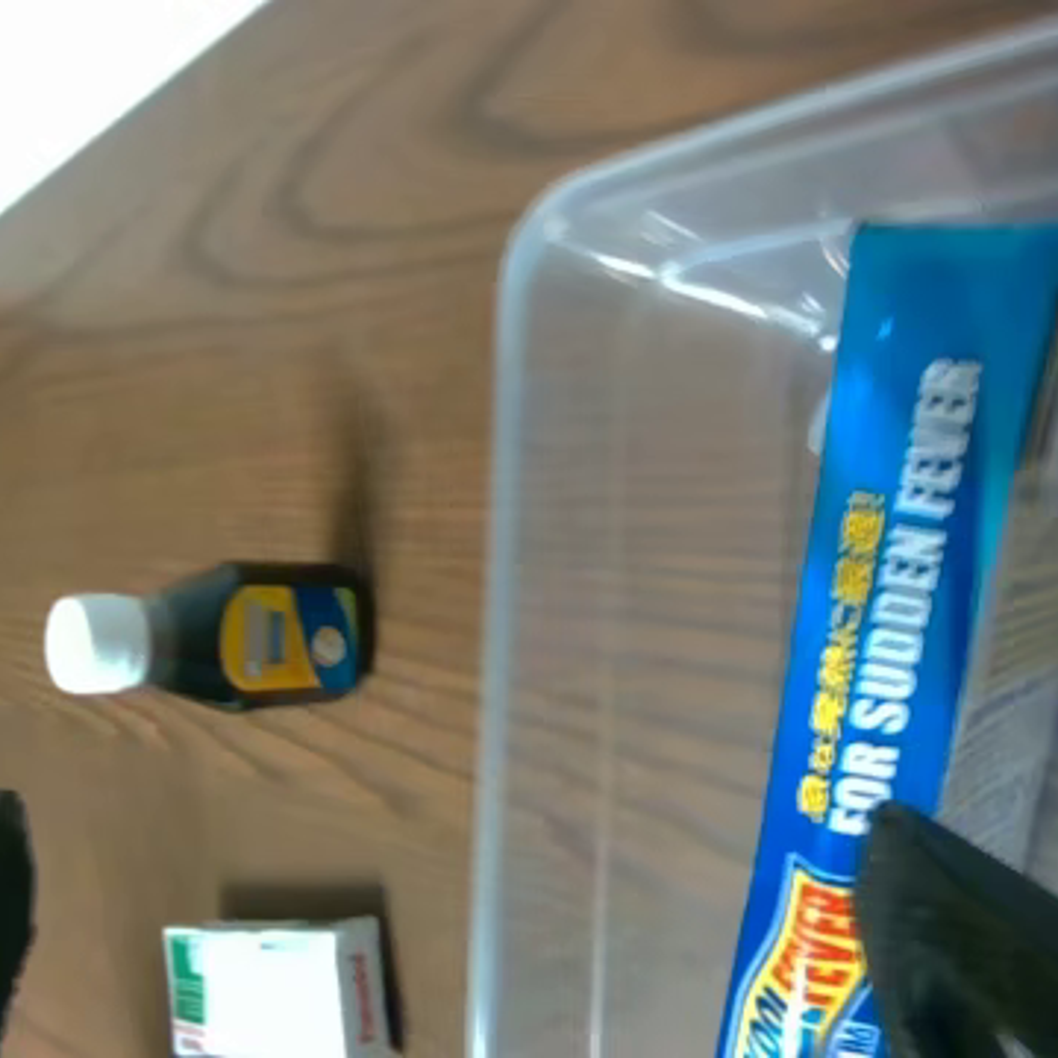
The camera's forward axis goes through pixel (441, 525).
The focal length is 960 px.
Query: Provide the 3D position vector of the bottle in the camera's frame, axes x right, y down, z forward, in m.
Result: -0.064, 0.037, 0.320
